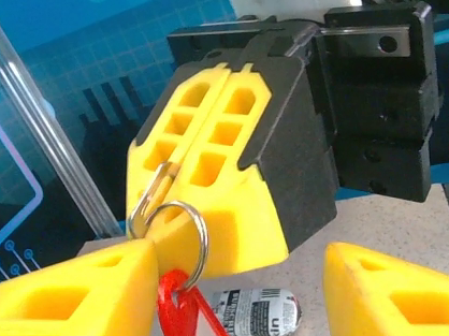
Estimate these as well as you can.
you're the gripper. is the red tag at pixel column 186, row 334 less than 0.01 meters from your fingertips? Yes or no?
no
